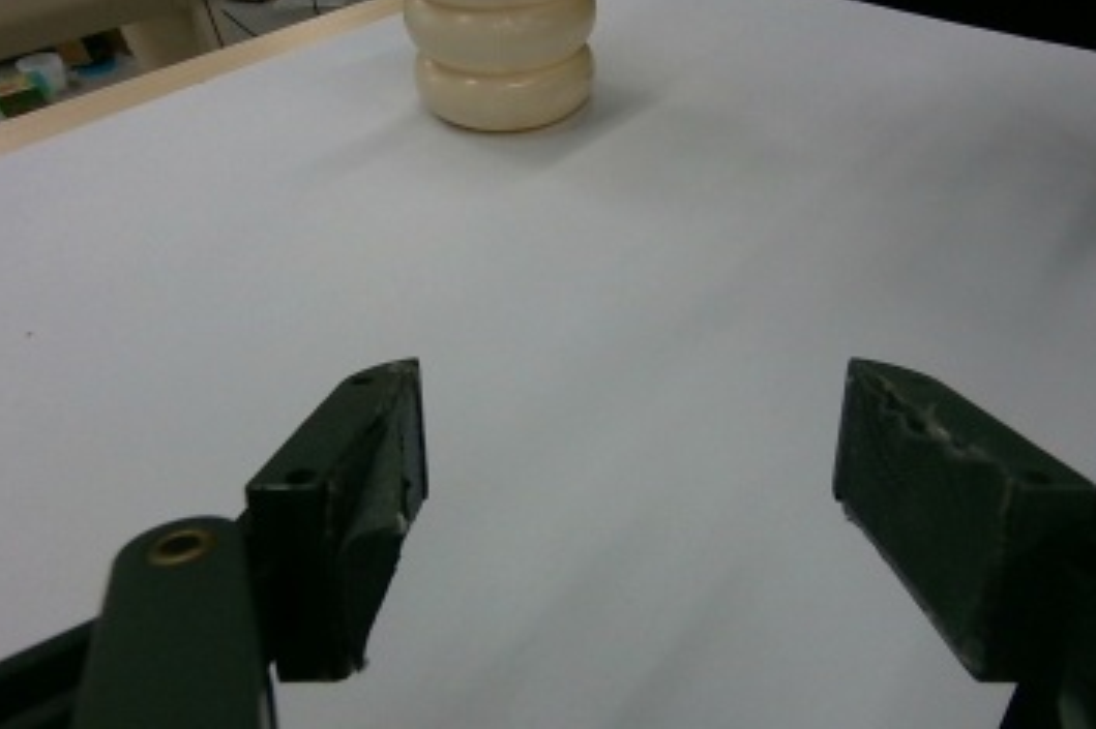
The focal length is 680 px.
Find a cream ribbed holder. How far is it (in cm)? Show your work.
Position in the image: (507, 69)
Endpoints: (417, 58), (591, 58)
Size in the image = 591 − 417 = 174 px
True size ≈ 9.4 cm
Distance = focal length × true size / size in the image = 680 × 9.4 / 174 = 36.7 cm
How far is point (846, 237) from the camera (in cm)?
31.0
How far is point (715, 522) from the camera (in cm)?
21.0
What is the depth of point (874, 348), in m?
0.262
